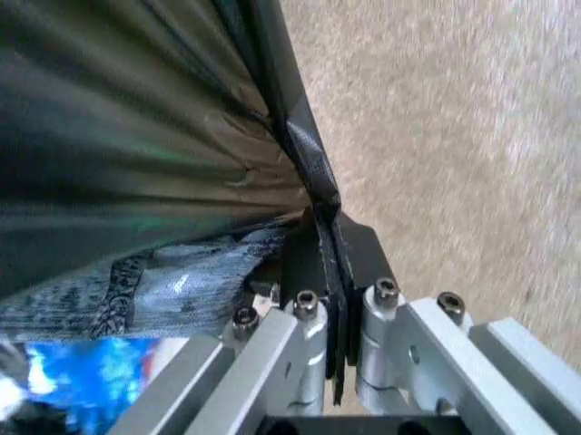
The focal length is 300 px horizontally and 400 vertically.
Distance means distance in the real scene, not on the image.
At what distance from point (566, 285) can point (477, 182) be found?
104 millimetres

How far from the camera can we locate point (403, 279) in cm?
35.4

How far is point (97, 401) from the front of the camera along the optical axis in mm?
583

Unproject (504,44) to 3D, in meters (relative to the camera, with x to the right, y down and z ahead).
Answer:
(0.237, -0.142, 0.314)

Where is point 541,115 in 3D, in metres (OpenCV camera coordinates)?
(0.256, -0.078, 0.290)

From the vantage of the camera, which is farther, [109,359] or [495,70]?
[109,359]

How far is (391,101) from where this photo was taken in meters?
0.382

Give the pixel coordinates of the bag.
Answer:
(304, 153)

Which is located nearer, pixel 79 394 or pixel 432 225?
pixel 432 225

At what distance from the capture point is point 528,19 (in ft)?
0.995

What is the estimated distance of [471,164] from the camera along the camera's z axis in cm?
32.2

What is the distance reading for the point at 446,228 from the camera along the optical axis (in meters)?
0.331

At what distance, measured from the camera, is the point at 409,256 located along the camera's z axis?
0.352 metres

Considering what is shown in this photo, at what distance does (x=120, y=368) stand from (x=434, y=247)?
606 mm

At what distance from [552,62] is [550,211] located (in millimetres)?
113

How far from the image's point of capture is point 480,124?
32.0 cm

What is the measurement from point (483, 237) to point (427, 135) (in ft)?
0.356
